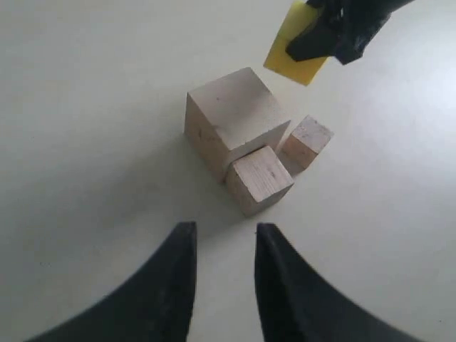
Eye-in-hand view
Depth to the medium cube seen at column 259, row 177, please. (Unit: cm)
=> 36.2
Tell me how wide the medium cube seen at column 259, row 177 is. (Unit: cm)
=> 6.5
